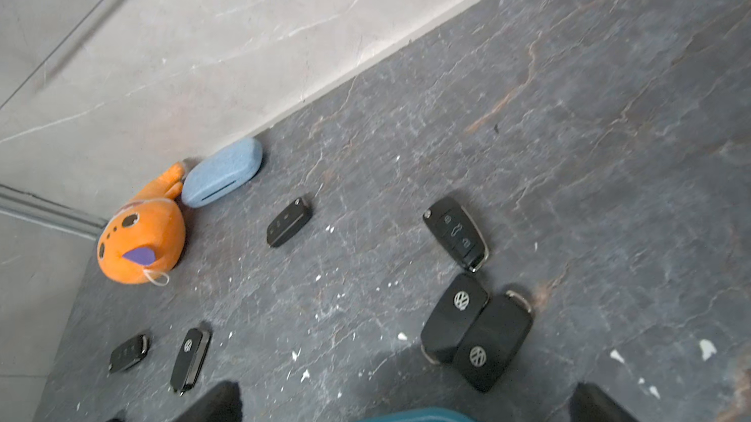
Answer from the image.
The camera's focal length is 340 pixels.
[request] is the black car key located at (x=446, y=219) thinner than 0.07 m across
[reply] Yes.
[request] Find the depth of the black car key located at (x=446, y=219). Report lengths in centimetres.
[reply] 30.0 cm.
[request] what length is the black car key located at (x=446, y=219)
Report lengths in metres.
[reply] 0.068 m.
